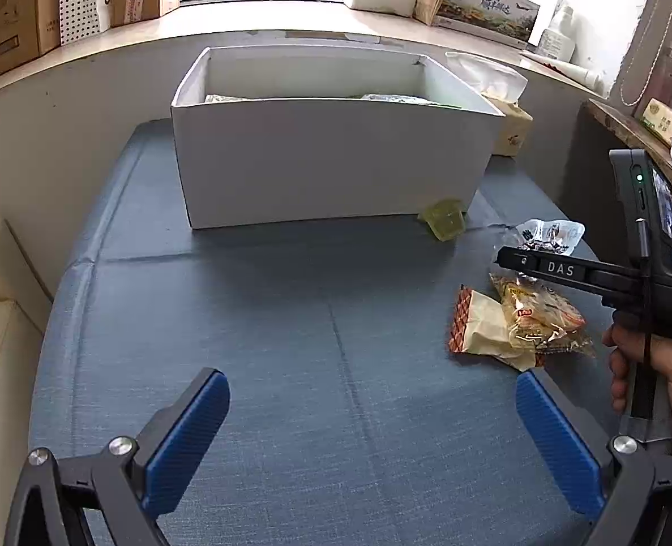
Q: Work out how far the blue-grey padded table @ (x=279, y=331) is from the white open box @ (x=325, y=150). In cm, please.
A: 14.5
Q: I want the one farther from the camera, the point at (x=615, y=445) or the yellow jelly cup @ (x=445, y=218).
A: yellow jelly cup @ (x=445, y=218)
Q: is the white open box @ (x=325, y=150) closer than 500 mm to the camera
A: Yes
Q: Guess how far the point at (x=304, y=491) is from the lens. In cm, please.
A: 17.3
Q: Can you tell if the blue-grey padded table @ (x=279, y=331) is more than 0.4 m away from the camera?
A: No
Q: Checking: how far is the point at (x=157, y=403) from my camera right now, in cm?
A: 19.6
